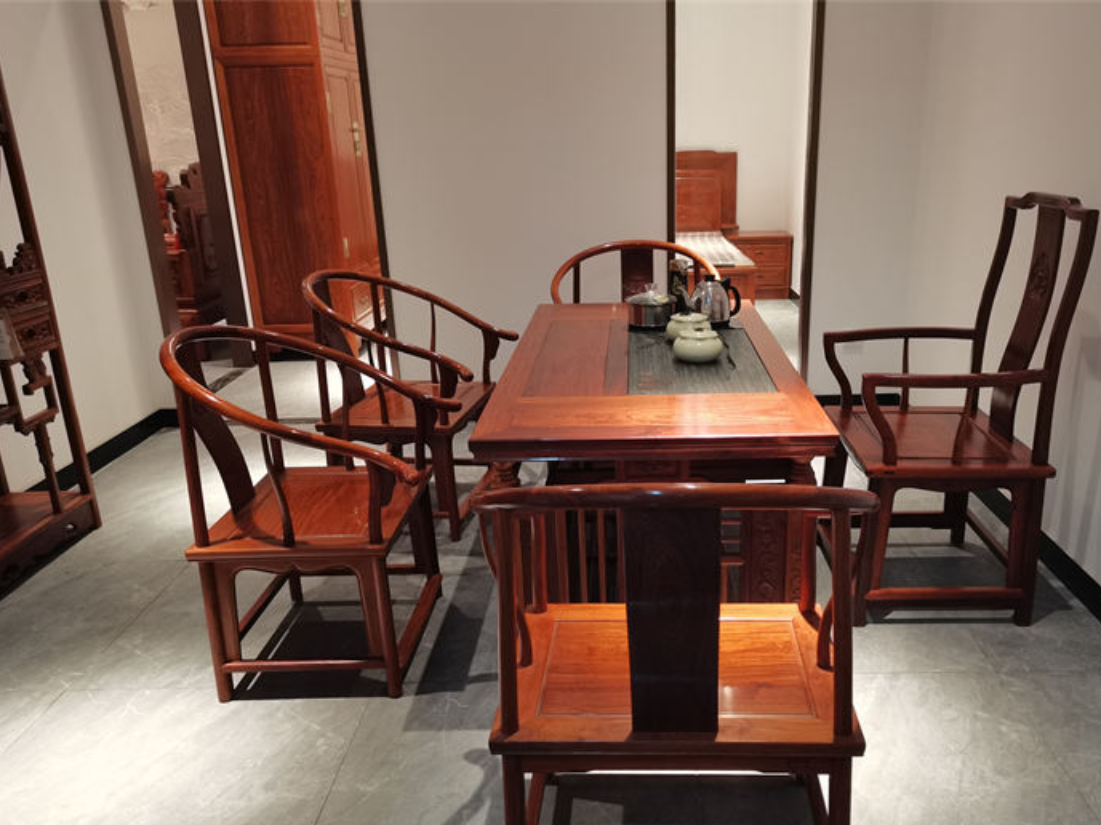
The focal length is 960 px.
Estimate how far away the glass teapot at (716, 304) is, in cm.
298.2
